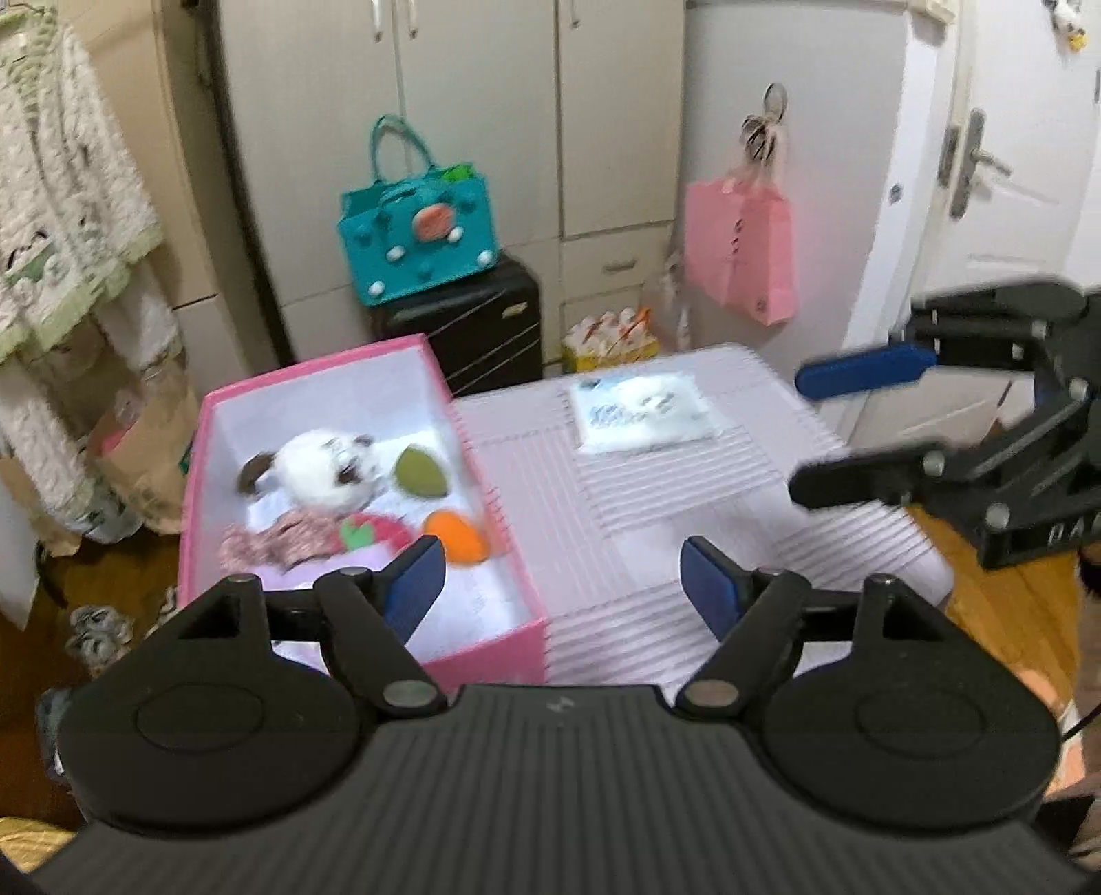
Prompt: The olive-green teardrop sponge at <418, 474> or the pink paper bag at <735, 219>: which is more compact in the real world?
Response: The olive-green teardrop sponge

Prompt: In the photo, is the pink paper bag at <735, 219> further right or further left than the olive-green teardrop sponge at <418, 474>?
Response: Right

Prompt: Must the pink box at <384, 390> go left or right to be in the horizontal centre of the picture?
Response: Right

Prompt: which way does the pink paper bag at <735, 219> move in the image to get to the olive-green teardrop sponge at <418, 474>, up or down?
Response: Down

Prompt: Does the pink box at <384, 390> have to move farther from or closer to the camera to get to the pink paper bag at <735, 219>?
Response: Farther

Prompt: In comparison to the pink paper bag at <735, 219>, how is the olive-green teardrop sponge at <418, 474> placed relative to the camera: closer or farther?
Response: Closer

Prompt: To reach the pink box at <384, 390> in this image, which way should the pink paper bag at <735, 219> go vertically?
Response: Down

